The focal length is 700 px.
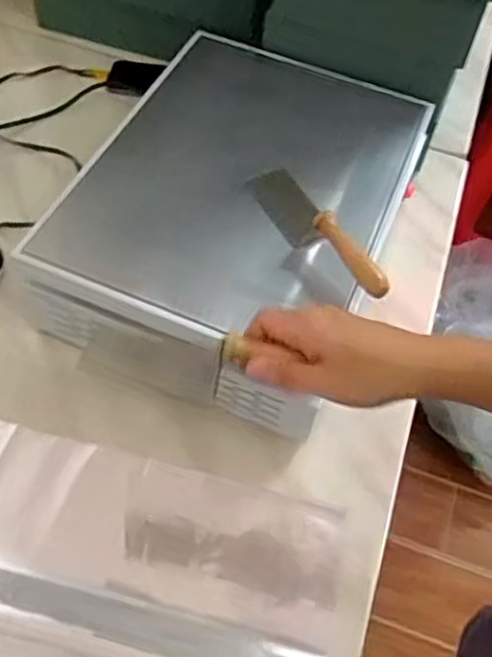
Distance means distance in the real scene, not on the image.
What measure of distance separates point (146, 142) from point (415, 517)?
1007 mm

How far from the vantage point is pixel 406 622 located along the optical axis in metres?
1.345

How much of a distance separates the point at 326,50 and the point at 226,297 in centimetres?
35.1

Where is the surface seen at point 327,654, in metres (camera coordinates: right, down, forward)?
(0.067, 0.263, 0.611)

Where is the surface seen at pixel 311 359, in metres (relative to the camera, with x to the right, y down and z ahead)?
(0.042, 0.018, 0.453)

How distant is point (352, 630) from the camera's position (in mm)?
624

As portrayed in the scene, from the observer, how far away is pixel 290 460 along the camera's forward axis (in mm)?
706

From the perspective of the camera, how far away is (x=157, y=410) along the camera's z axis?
28.15 inches

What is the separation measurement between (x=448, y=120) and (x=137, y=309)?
69.5 centimetres

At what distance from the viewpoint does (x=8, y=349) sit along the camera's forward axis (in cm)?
74.6

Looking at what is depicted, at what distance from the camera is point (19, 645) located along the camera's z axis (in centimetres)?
60.3

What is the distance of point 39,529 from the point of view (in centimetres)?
66.0

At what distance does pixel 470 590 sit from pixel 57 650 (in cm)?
100.4

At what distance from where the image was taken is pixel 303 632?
61.7cm

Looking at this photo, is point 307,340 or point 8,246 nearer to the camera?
point 307,340

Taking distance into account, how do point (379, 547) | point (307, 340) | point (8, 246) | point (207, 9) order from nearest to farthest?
point (307, 340) → point (379, 547) → point (8, 246) → point (207, 9)

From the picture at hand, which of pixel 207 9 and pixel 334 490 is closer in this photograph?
pixel 334 490

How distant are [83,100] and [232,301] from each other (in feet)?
1.566

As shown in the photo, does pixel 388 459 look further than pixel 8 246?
No

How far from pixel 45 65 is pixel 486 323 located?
2.878 ft

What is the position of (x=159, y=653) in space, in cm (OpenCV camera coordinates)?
(-7.0, 26.0, 60.8)

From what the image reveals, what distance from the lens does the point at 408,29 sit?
74.2 centimetres

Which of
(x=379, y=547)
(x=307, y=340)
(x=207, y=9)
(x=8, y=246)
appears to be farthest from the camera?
(x=207, y=9)
